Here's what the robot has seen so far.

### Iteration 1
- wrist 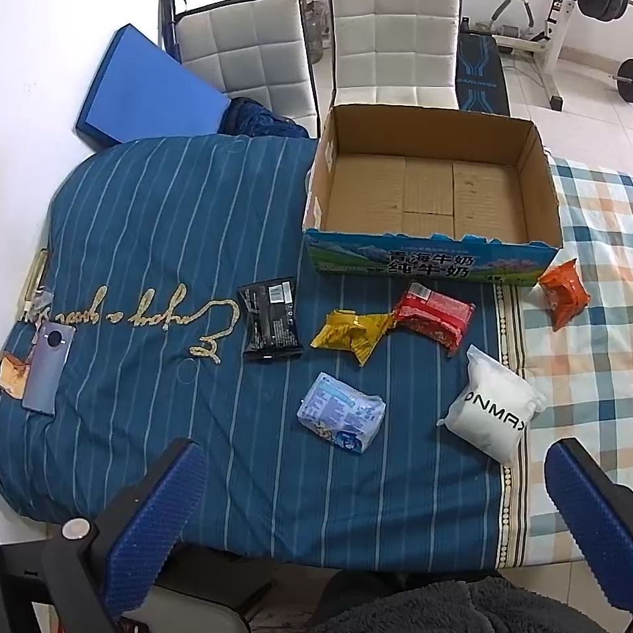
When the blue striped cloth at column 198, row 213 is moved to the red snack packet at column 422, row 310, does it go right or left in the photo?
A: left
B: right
B
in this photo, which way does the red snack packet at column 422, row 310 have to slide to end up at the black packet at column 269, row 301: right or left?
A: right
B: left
B
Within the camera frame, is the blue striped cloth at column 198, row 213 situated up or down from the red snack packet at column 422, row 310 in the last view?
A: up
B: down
A

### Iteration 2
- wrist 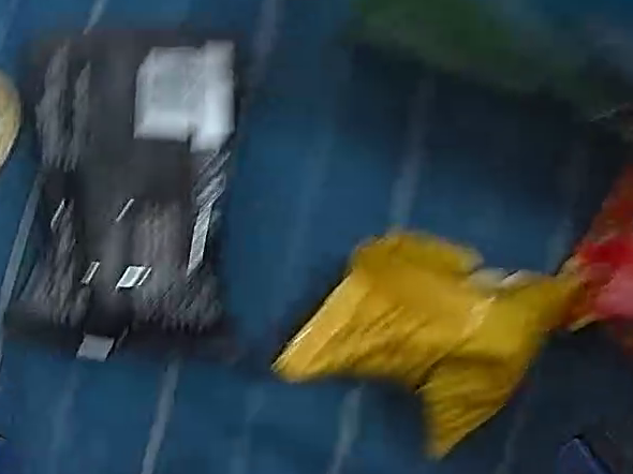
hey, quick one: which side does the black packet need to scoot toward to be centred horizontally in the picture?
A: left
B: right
B
